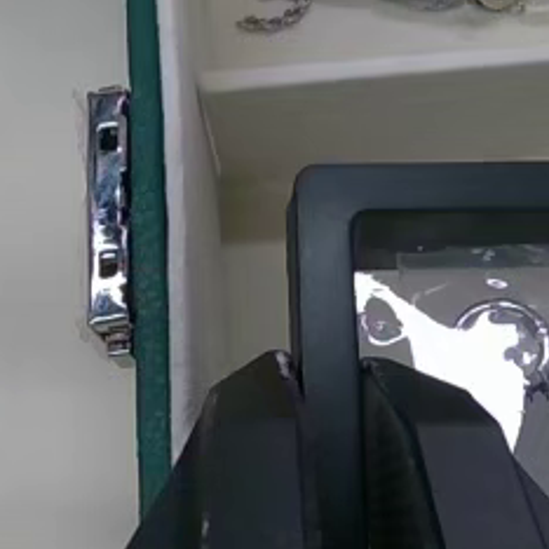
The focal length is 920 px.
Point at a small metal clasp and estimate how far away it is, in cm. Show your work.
Location: (109, 219)
Endpoints: (110, 87), (110, 353)
Span in the image = 353 - 87 = 266 px
True span ~ 3.5 cm
Depth = focal length * true span / span in the image = 920 * 3.5 / 266 = 12.1 cm
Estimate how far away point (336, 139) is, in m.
0.152
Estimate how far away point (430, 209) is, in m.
0.104
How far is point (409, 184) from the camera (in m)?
0.105
